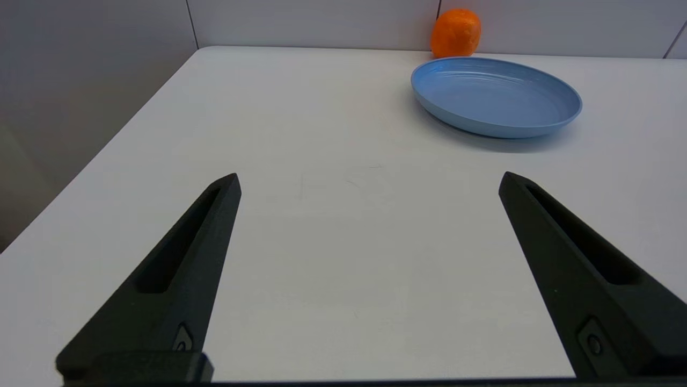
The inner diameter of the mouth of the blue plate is 19.0 cm.
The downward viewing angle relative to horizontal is 41°.
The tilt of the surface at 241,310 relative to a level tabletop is 0°.
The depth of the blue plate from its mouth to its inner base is 2.3 cm.
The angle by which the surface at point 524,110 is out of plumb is 89°.
